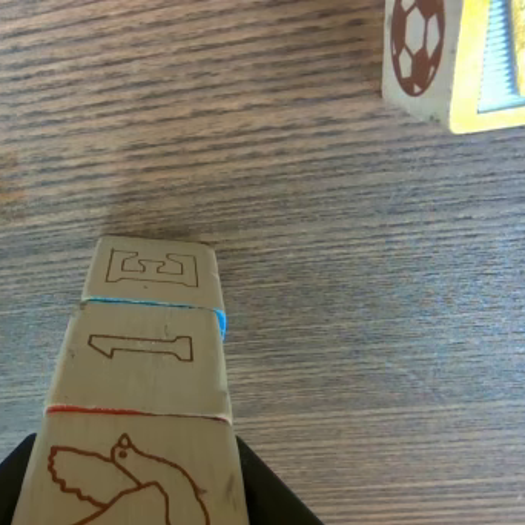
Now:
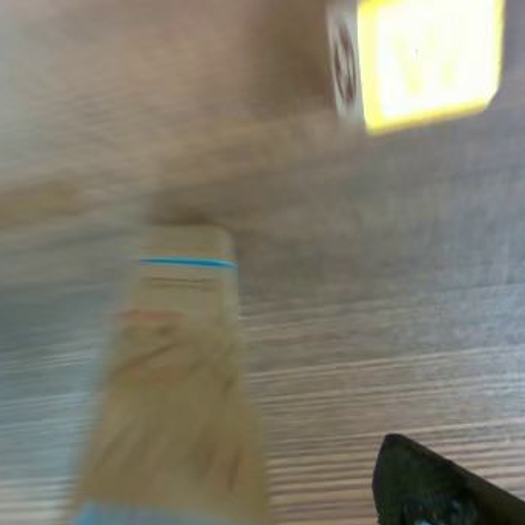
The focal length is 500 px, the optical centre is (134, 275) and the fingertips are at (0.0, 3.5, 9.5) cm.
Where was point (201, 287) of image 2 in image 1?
[177, 354]
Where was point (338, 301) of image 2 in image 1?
[348, 342]
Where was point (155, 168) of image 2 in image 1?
[123, 159]
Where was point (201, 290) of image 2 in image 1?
[177, 360]
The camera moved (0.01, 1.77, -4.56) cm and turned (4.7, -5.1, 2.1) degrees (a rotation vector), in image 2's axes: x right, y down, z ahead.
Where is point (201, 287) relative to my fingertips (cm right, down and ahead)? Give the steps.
Same point in image 1: (177, 354)
Lens distortion: small
Corrected for the turn = (177, 354) rotated by (-4.7, 5.1, -2.1) degrees = (227, 395)
Disparity in y = 395 − 287 = 108 px
Pixels from centre = 395 − 275 = 120 px
Depth = (focal length × move down − pixels from centre × move ahead) ÷ disparity = (500 × 1.77 − 120 × (-4.56)) ÷ 108 = (885 − (-547.2)) ÷ 108 = 1432.2 ÷ 108 = 13.3 cm
Right of the camera = (x − centre x) × depth ÷ focal length = (201 − 134) × 13.3 ÷ 500 = 1.8 cm
Down from the camera = (y − centre y) × depth ÷ focal length = (287 − 275) × 13.3 ÷ 500 = 0.3 cm
From the fingertips = (right, down, depth) − fingertips = (1.8, 0.3, 13.3) − (0.0, 3.5, 9.5) = (1.8, -3.2, 3.8) cm
Is that point where the fingertips would close? no
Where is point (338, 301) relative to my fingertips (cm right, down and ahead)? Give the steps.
Same point in image 1: (348, 342)
Lens distortion: small
Corrected for the turn = (348, 342) rotated by (-4.7, 5.1, -2.1) degrees = (410, 379)
Disparity in y = 379 − 301 = 78 px
Pixels from centre = 379 − 275 = 104 px
Depth = (focal length × move down − pixels from centre × move ahead) ÷ disparity = (500 × 1.77 − 104 × (-4.56)) ÷ 78 = (885 − (-474.24)) ÷ 78 = 1359.24 ÷ 78 = 17.4 cm
Right of the camera = (x − centre x) × depth ÷ focal length = (338 − 134) × 17.4 ÷ 500 = 7.1 cm
Down from the camera = (y − centre y) × depth ÷ focal length = (301 − 275) × 17.4 ÷ 500 = 0.9 cm
From the fingertips = (right, down, depth) − fingertips = (7.1, 0.9, 17.4) − (0.0, 3.5, 9.5) = (7.1, -2.6, 7.9) cm
Is that point where the fingertips would close? no
